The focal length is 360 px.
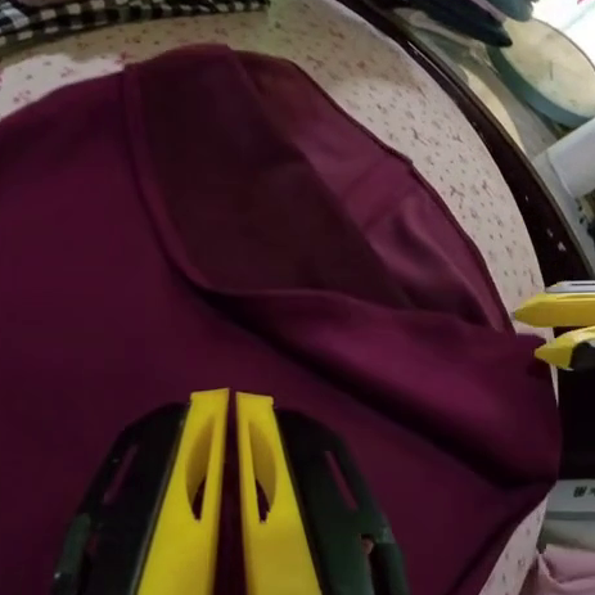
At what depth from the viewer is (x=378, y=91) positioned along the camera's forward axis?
0.40m

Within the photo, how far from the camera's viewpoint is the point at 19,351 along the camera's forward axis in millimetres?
134

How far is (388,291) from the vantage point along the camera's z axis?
239 millimetres

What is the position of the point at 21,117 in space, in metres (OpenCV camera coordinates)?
(-0.161, -0.127, 0.177)

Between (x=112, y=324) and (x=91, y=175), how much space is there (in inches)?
3.77

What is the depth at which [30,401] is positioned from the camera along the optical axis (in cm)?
12.7

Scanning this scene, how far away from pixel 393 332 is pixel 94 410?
0.572 ft

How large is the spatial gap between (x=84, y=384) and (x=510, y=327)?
1.146ft

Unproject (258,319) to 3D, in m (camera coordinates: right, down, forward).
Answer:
(-0.020, 0.011, 0.188)

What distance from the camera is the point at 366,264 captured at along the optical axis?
0.24m

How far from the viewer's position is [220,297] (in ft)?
0.61

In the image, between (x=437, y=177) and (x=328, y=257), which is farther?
(x=437, y=177)

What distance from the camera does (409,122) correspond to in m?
0.39

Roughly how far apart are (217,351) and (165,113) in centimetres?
16.7

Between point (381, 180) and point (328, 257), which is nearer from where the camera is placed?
point (328, 257)

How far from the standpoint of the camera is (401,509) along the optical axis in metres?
0.19

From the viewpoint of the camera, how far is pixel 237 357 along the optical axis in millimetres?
180

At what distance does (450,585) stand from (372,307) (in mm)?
195

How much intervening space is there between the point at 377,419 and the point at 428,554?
0.321 feet

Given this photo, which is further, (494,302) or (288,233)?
(494,302)

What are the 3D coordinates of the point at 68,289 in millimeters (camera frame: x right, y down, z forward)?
(-110, -9, 156)
